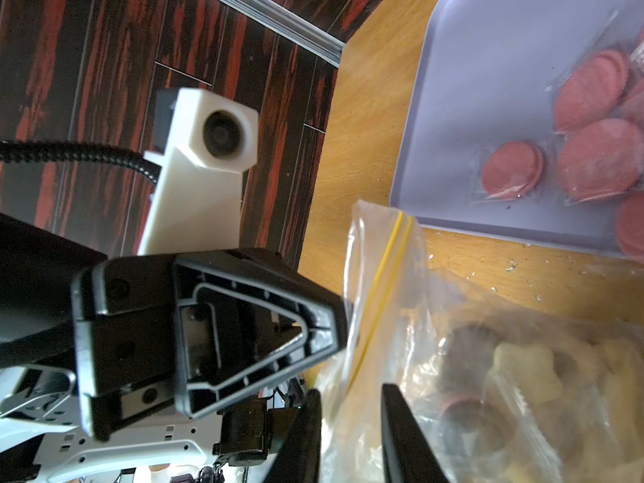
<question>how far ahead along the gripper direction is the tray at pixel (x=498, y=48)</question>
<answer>About 25.1 centimetres</answer>
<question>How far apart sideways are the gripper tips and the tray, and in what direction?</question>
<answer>Right 14.3 centimetres</answer>
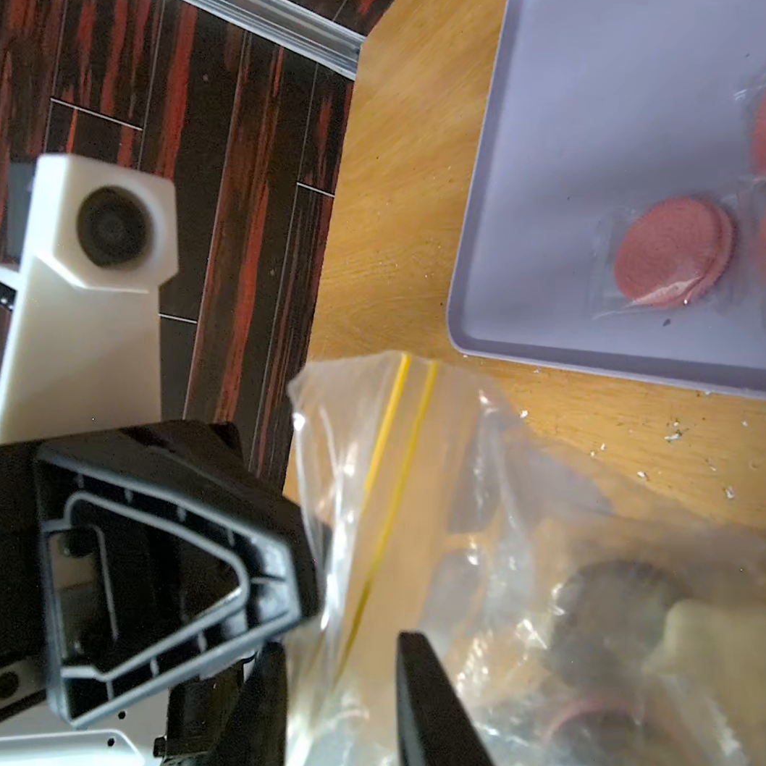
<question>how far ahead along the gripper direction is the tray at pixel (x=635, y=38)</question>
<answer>About 23.7 centimetres</answer>
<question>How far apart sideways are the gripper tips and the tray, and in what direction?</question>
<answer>Right 15.4 centimetres</answer>
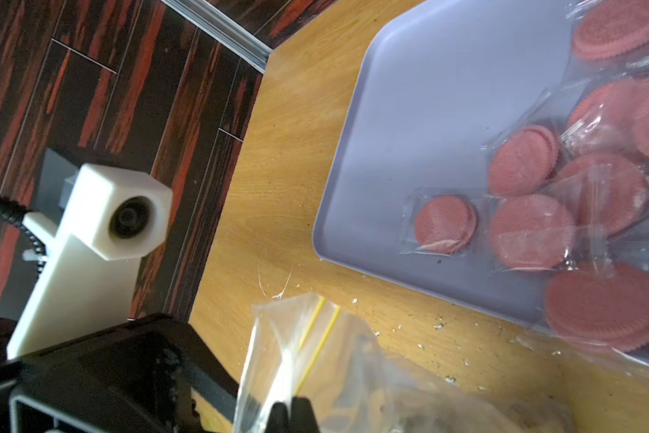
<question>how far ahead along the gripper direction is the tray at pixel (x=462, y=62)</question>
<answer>About 25.5 centimetres</answer>
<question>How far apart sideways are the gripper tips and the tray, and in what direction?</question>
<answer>Right 15.8 centimetres</answer>
